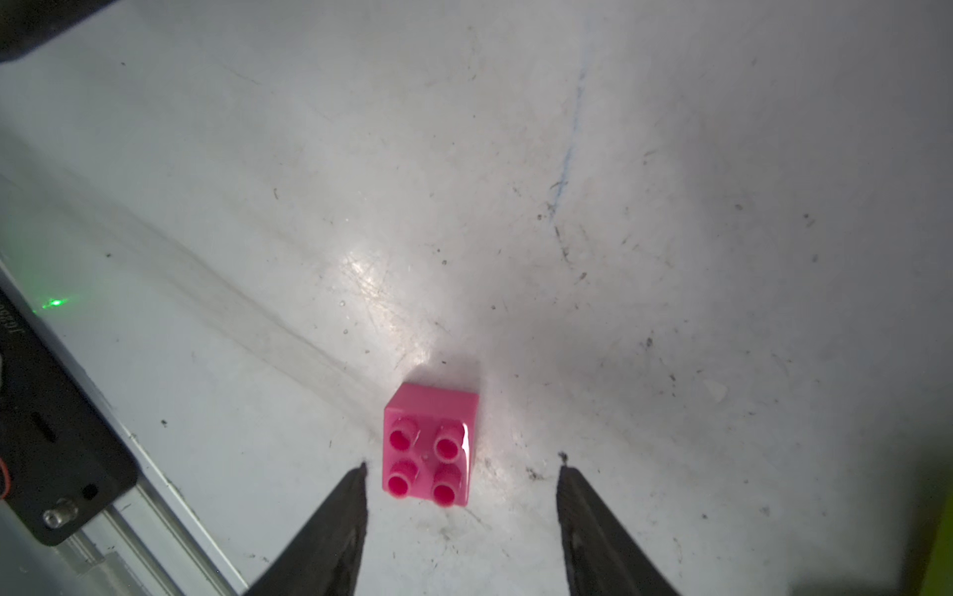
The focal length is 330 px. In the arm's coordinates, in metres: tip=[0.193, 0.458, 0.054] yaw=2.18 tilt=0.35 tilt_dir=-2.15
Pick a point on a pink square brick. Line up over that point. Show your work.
Pink square brick: pixel (428, 414)
Where the gripper would land: (477, 448)
Gap right in the image ≈ -0.016 m
Gap up in the image ≈ 0.011 m
Image right, in the arm's axes = (cos(yaw), sin(yaw)) = (cos(2.18), sin(2.18)) = (-0.572, 0.820)
Image up, in the arm's axes = (-sin(yaw), cos(yaw)) = (-0.820, -0.572)
Move = gap right · image right + gap up · image up = -0.016 · (-0.572, 0.820) + 0.011 · (-0.820, -0.572) = (0.000, -0.019) m
Goal = tip + move = (0.193, 0.458) + (0.000, -0.019) = (0.193, 0.439) m
Length of the move = √(0.000² + (-0.019)²) = 0.019 m
Lined up to begin with (within 0.02 m)? 0.019 < 0.02, so yes
